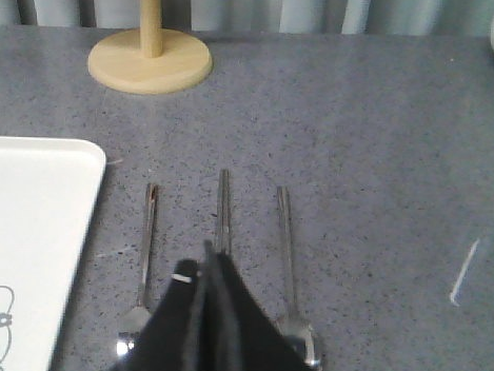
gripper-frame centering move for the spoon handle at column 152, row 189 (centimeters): left 4.4 and down 11.3
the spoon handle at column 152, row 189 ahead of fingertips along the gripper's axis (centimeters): 31.0
